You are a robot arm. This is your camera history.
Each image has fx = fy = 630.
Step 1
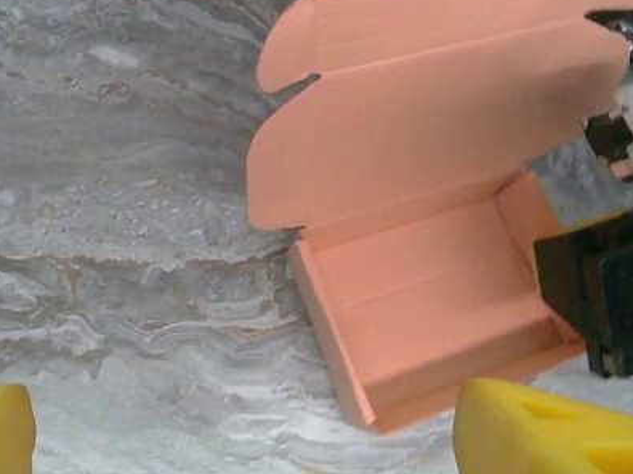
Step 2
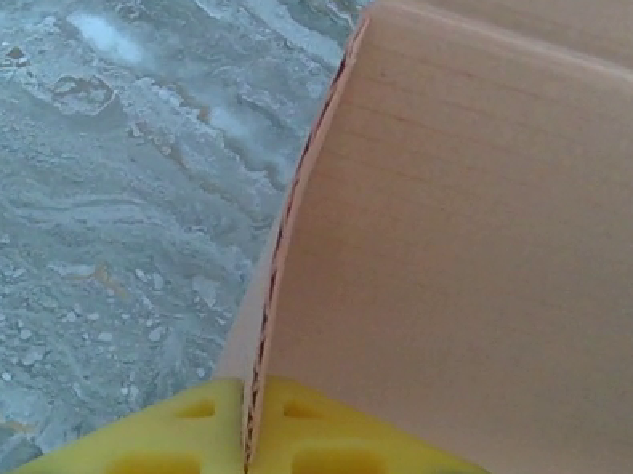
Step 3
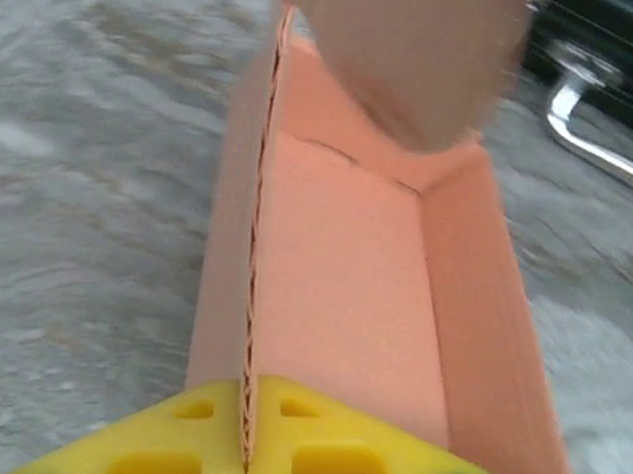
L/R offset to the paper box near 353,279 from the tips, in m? right by 0.044 m
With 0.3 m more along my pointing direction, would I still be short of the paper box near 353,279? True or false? false
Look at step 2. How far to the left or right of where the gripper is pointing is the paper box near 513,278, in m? right by 0.043 m
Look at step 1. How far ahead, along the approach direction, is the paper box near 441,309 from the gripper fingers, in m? approx. 0.236 m
